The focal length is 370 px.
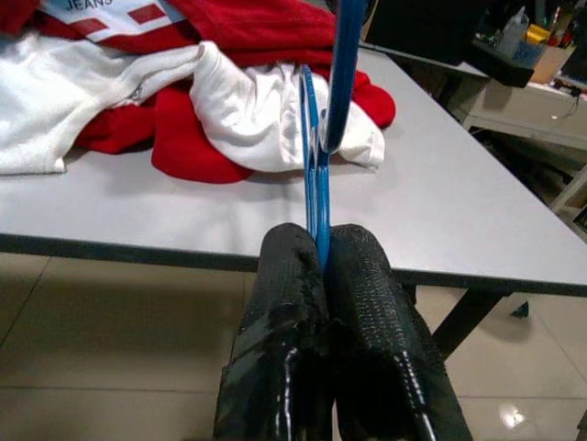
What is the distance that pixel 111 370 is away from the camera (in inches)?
33.59

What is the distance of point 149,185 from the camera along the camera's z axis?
0.26 meters

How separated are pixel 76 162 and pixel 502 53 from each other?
42.86 inches

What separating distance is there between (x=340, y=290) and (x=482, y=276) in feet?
0.81

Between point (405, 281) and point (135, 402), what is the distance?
796 millimetres

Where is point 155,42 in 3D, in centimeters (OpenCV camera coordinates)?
(-10.8, -13.5, 27.9)

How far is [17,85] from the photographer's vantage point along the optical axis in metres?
0.24

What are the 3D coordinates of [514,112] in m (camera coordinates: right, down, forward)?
(0.615, -0.303, 1.040)

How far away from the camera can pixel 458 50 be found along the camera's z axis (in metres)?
0.93

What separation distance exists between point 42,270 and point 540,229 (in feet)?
3.71

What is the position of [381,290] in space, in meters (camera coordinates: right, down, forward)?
(0.015, 0.012, 0.065)

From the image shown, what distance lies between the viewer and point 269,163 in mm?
277

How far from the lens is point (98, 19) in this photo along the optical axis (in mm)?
268

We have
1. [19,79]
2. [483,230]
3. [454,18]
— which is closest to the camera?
[19,79]

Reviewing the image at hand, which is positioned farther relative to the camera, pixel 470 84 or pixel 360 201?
pixel 470 84

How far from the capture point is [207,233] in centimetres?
23.4

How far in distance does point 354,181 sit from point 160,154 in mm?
169

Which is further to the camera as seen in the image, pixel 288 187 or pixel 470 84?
pixel 470 84

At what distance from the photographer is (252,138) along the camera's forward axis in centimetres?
26.9

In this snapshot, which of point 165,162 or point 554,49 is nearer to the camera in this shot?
point 165,162

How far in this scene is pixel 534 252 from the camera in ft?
1.06

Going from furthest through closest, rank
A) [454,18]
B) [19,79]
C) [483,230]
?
[454,18] > [483,230] > [19,79]

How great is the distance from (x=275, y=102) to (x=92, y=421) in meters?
0.83
